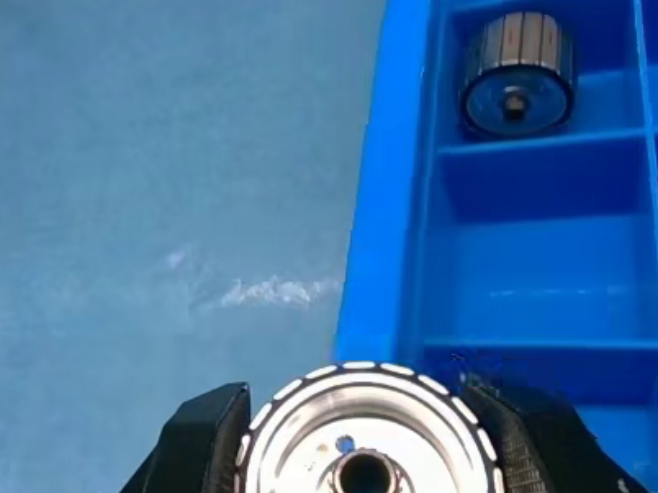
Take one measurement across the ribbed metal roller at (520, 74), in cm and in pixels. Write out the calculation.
True size: about 3.1 cm
Edges: (464, 74), (575, 74)
Size in the image = 575 - 464 = 111 px
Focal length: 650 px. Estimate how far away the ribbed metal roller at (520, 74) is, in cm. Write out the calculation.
Depth = focal length * true size / size in the image = 650 * 3.1 / 111 = 18.2 cm
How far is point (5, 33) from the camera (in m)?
0.368
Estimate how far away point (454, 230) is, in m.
0.187
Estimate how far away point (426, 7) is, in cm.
17.2
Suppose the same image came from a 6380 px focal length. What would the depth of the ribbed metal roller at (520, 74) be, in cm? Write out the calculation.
Depth = focal length * true size / size in the image = 6380 * 3.1 / 111 = 178.2 cm
